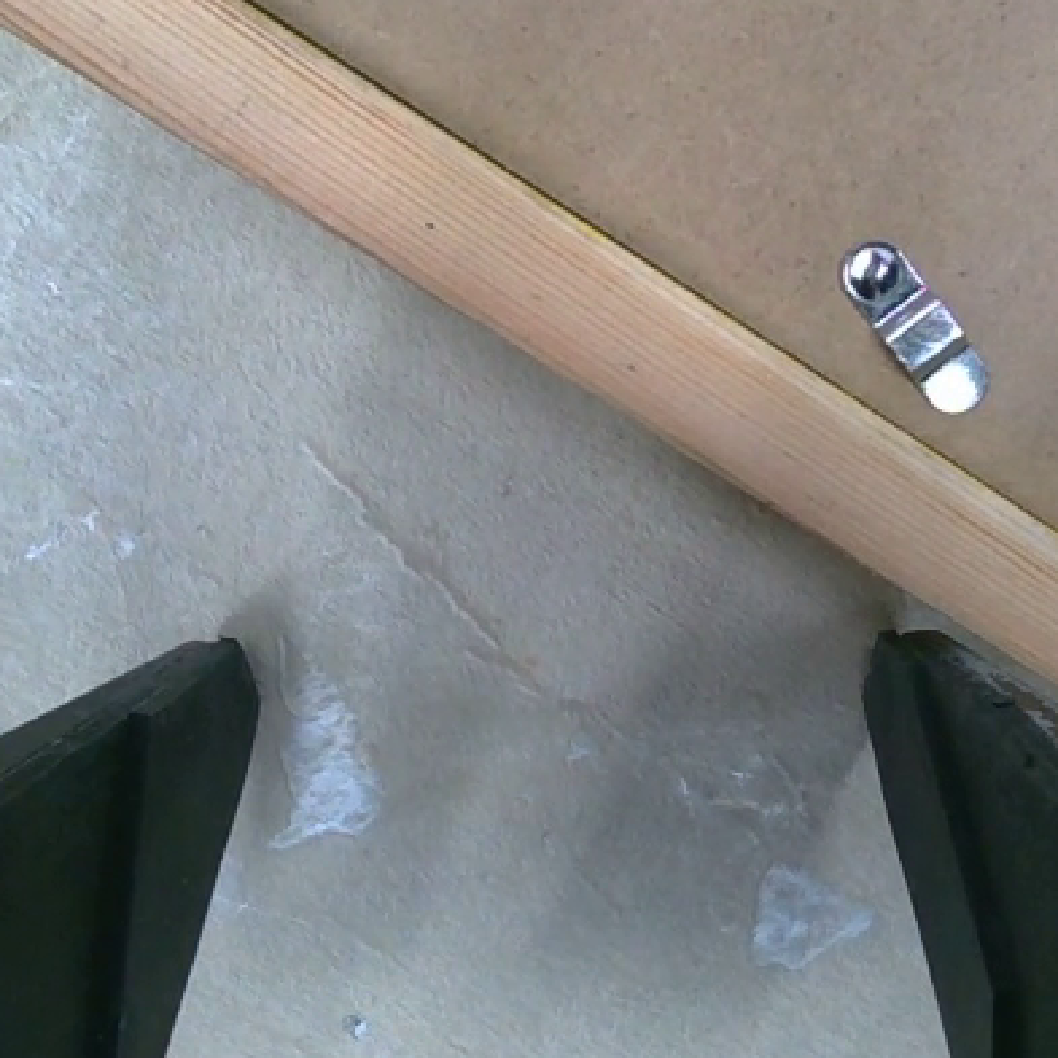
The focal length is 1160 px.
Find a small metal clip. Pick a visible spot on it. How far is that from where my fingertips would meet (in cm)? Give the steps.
Where the fingertips would meet: pixel (564, 664), depth ≈ 14.8 cm
Small metal clip: pixel (889, 294), depth ≈ 13.1 cm
Ahead = object depth − fingertip depth = 13.1 − 14.8 = -1.7 cm
Right of the fingertips ≈ 3.8 cm
Down from the fingertips ≈ -4.5 cm
Straight-line distance = √(ahead² + right² + down²) = √((-1.7)² + 3.8² + (-4.5)²) = 6.1 cm
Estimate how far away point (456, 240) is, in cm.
12.1
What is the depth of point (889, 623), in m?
0.153
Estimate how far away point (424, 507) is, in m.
0.146
